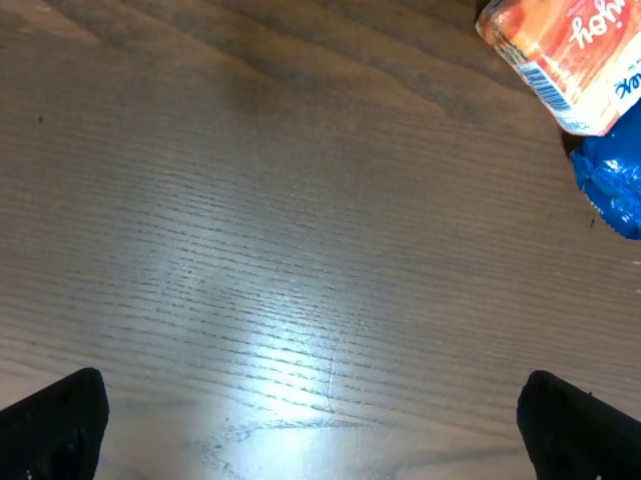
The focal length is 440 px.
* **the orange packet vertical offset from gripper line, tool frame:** Up: 7 centimeters
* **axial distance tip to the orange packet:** 12 centimeters
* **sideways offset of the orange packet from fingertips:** Right: 12 centimeters
